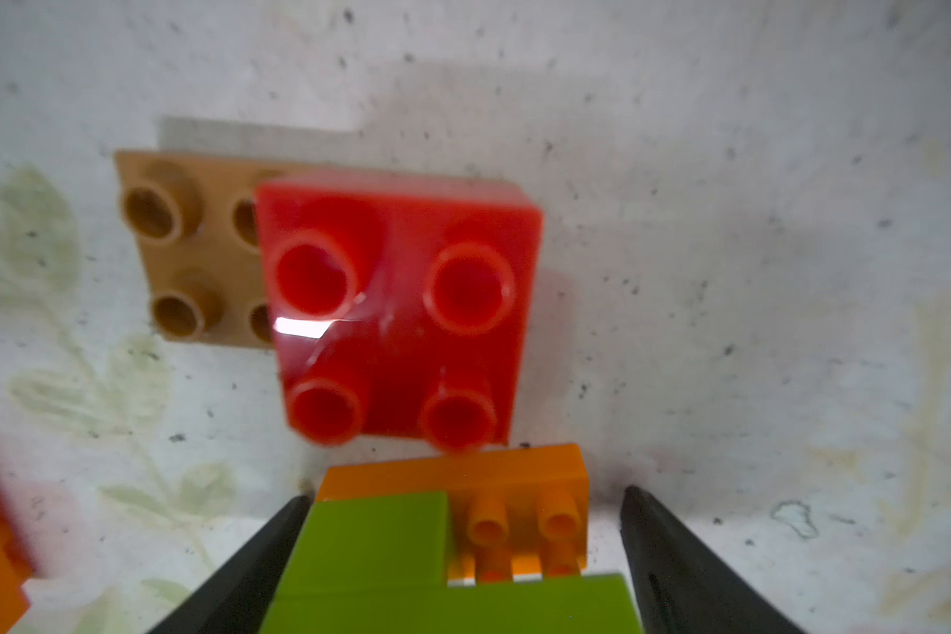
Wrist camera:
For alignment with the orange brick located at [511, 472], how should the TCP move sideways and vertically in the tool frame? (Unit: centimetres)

You'd go 1.0 cm to the right and 2.1 cm up.

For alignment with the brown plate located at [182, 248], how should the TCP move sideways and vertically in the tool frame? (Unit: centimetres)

You'd go 4.8 cm to the left and 7.0 cm up.

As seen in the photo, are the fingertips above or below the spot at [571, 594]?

In the photo, the fingertips are above the spot at [571, 594].

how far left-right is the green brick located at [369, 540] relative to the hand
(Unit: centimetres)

1.9 cm to the left, more or less.

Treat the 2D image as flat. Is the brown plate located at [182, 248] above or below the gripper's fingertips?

The brown plate located at [182, 248] appears above the gripper's fingertips in the 2D image.

